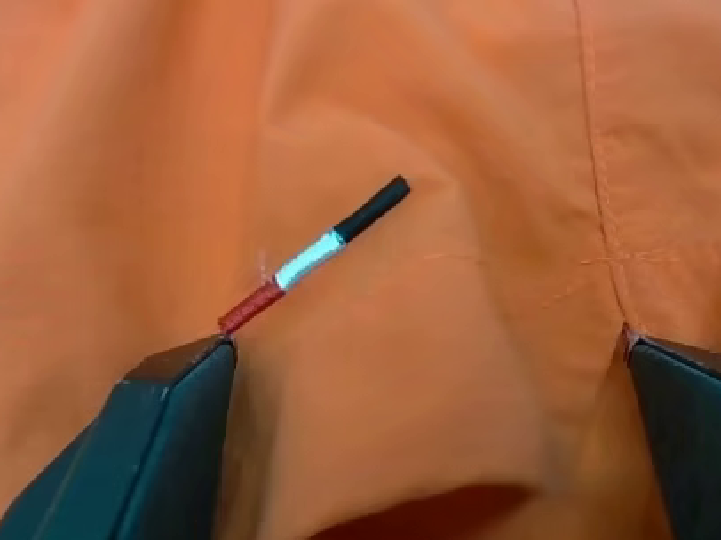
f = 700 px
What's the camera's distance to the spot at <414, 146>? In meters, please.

0.114 m

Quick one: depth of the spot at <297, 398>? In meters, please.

0.092 m

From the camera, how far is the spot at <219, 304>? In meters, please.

0.107 m

